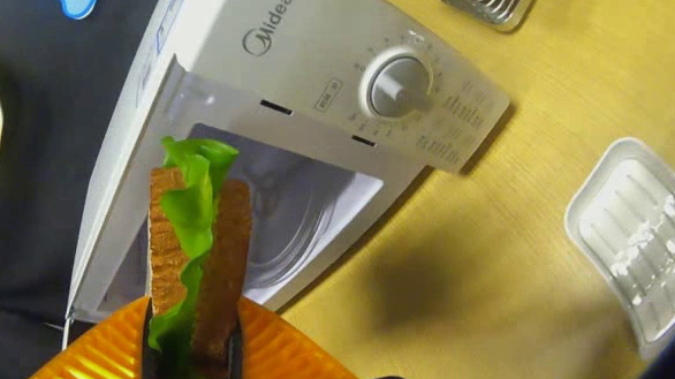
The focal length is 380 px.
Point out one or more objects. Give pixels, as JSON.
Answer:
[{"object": "wooden table", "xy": [554, 205]}]

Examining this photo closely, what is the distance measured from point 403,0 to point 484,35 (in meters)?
0.144

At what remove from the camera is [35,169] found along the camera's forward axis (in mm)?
476

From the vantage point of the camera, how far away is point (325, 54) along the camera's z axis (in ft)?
0.563

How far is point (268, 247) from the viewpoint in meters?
0.425

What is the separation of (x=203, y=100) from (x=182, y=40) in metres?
0.044

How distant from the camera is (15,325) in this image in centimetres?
54.2

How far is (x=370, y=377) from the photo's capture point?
1.056 feet

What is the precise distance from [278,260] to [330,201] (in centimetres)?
10.5

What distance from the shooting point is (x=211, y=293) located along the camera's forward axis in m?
0.117

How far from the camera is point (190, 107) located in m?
0.181

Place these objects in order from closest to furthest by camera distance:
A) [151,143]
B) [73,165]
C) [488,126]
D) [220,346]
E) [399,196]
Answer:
[220,346], [151,143], [488,126], [399,196], [73,165]

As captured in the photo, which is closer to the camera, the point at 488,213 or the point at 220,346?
the point at 220,346

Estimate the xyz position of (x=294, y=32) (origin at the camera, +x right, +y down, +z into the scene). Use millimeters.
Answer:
(-16, -81, 156)

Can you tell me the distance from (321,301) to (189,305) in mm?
321

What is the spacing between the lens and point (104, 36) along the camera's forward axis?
0.395m

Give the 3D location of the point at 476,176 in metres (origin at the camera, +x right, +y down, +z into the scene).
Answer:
(0.125, -0.008, 0.311)

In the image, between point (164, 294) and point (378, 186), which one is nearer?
point (164, 294)
